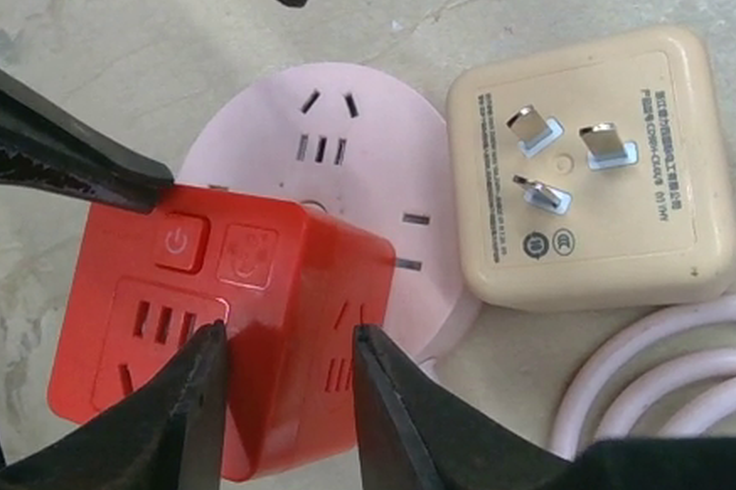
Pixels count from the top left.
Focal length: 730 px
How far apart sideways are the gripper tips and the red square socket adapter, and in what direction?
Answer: left by 1.1 cm
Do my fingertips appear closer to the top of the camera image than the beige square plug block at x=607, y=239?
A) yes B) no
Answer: B) no
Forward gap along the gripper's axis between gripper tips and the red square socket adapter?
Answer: 1.6 cm
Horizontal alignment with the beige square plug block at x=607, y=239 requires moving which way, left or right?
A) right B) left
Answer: A) right
